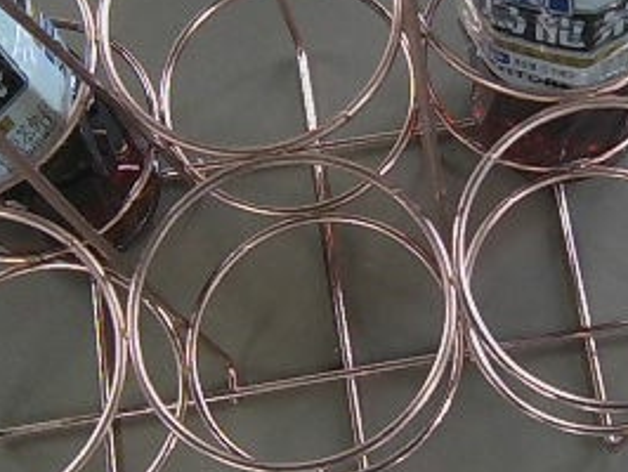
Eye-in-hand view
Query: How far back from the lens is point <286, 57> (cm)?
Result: 44.4 cm
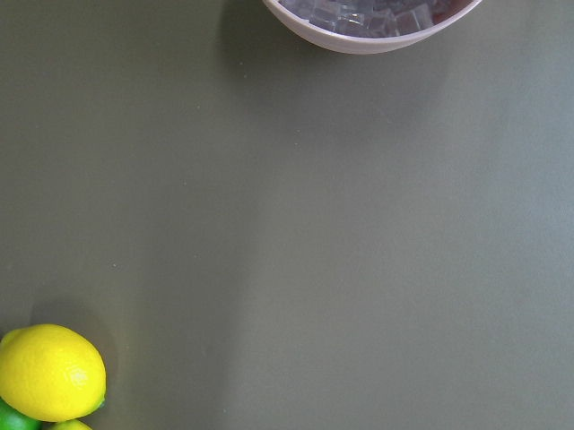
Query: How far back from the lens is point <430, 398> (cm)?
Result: 36.5 cm
